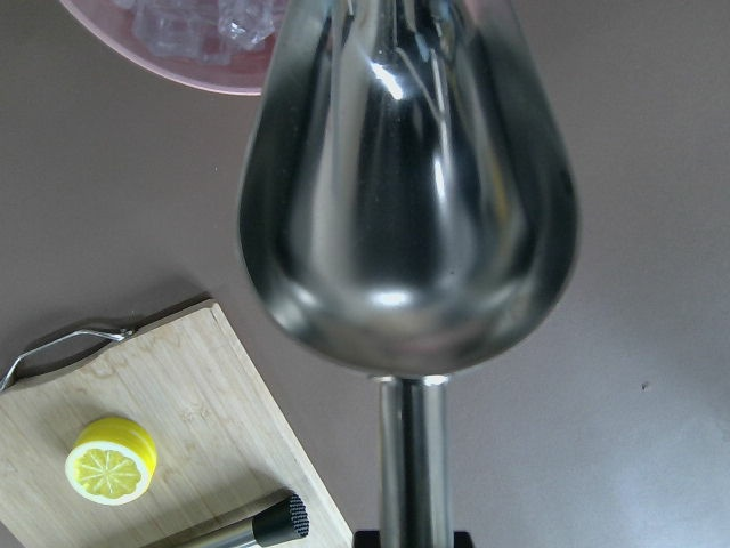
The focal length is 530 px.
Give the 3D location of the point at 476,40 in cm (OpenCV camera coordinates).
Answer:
(2.5, -5.2, 11.8)

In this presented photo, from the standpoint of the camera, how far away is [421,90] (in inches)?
4.40

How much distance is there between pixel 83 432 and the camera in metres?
0.377

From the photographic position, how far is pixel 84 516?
413 millimetres

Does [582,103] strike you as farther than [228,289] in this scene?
No

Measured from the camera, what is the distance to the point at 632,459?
44.3cm

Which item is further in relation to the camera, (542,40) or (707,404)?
(707,404)

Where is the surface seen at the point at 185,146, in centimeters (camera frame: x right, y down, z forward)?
(-11.6, -8.0, 33.8)

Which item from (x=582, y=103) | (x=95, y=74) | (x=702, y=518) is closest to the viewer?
(x=95, y=74)

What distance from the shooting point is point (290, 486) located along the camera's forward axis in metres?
0.414

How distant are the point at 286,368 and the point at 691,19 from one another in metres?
0.356

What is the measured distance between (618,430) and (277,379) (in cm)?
28.0

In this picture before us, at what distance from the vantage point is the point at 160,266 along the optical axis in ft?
1.195

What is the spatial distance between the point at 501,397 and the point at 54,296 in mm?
338

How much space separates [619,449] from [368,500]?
214 mm

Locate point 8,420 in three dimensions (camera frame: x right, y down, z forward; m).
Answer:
(-0.259, 0.107, 0.380)

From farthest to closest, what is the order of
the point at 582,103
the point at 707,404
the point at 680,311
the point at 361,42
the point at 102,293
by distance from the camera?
the point at 707,404
the point at 680,311
the point at 102,293
the point at 582,103
the point at 361,42

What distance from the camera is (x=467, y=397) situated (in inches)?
16.27

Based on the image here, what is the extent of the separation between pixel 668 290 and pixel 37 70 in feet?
1.477

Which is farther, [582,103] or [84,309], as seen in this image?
[84,309]

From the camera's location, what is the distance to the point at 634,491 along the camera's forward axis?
0.456 metres

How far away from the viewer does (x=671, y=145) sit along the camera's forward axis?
13.91 inches

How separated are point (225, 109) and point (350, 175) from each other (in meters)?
0.246
